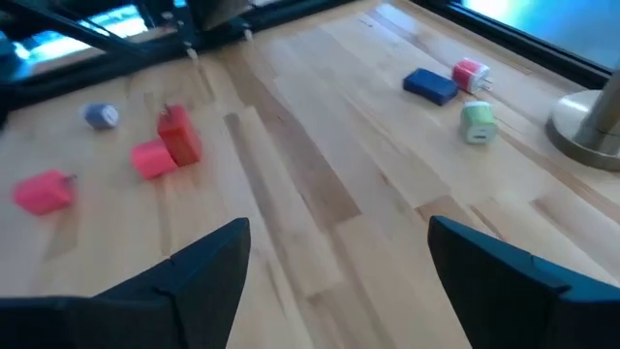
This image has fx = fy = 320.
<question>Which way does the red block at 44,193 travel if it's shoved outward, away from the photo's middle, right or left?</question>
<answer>left</answer>
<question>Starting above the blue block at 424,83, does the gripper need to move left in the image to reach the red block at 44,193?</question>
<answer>yes</answer>
